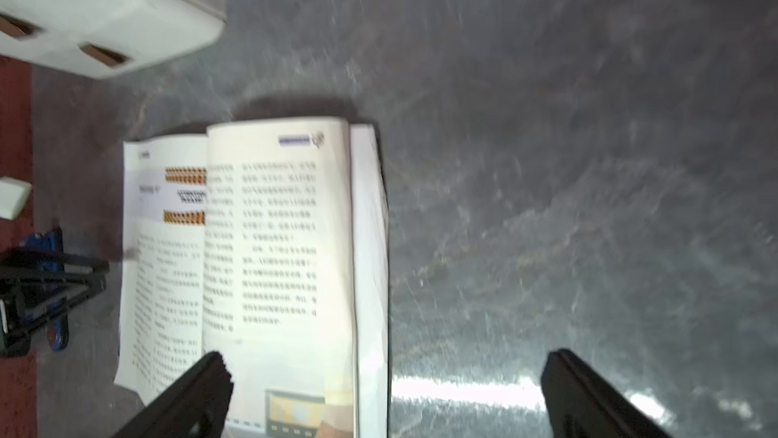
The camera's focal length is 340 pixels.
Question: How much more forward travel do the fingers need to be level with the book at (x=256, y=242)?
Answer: Looks like 6.4 in.

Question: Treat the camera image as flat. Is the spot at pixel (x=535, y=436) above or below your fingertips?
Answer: The spot at pixel (x=535, y=436) appears below the fingertips in the camera image.

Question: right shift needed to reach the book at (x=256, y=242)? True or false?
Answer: False.

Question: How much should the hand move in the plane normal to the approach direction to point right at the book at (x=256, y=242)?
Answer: Go 4.1 in to the left and 3.0 in down.

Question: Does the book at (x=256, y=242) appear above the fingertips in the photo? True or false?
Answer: True.

